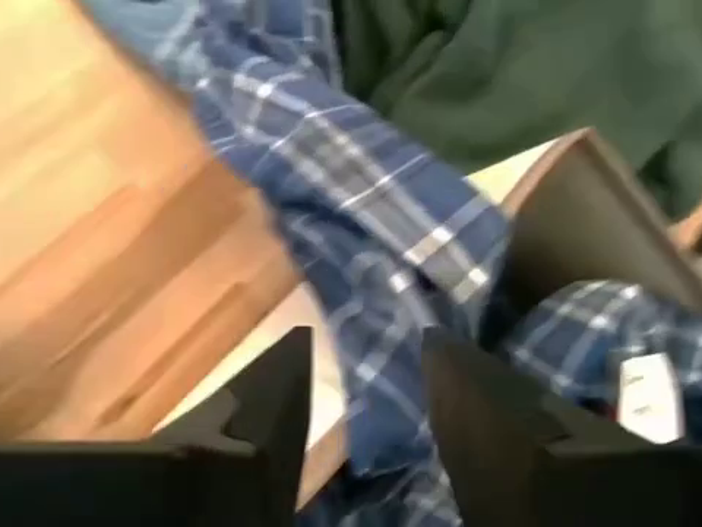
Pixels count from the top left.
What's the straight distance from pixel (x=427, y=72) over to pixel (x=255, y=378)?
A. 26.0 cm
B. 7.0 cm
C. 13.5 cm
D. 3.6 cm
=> A
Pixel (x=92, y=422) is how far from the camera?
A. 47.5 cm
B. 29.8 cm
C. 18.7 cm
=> B
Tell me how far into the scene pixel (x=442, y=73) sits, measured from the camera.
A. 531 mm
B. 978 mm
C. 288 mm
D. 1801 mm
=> C
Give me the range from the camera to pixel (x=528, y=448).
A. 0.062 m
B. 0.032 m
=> A
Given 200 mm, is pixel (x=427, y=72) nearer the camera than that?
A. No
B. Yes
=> A
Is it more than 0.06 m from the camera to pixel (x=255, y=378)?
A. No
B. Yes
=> B
